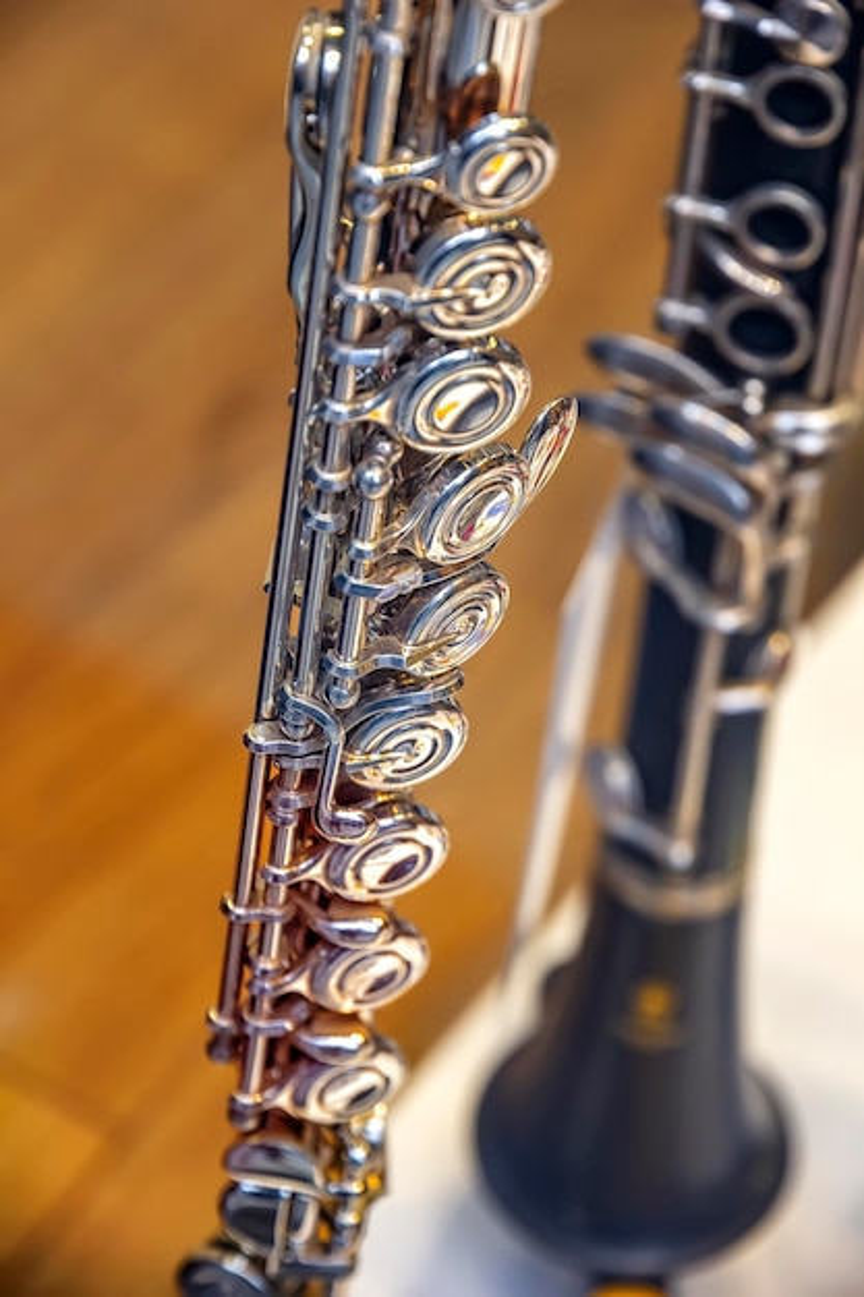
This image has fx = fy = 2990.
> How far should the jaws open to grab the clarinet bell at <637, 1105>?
about 73 millimetres
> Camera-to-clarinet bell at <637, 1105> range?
about 732 millimetres
